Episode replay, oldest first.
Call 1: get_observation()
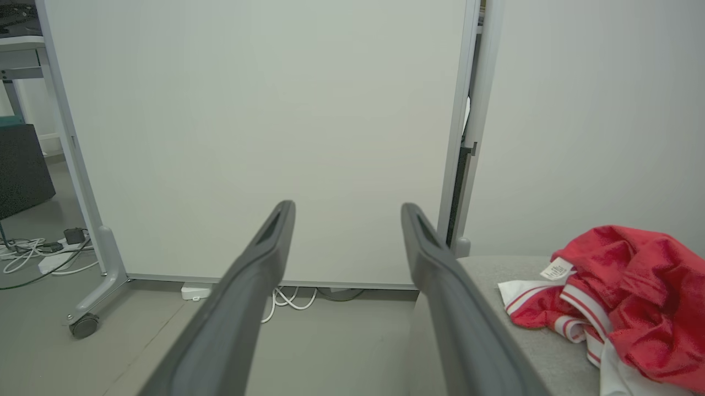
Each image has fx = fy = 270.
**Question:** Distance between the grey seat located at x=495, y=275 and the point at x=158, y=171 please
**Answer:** 80.7 cm

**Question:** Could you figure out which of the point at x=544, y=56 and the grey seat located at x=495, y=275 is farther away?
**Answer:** The point at x=544, y=56

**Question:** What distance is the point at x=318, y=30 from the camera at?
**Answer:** 56.9 cm

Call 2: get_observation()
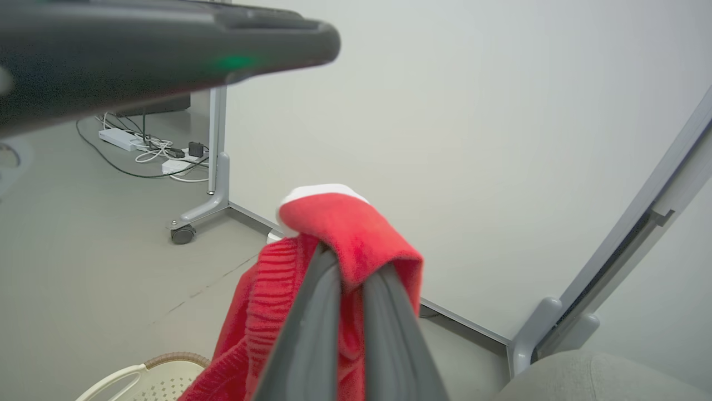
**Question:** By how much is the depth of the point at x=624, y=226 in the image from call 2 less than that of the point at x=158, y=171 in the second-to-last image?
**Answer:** 21.4 cm

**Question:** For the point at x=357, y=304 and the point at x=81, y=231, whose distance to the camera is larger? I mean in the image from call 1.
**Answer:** The point at x=81, y=231

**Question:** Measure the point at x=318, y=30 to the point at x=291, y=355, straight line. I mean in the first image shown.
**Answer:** 76.1 cm

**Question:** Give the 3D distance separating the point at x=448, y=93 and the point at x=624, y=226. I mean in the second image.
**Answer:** 41.5 cm

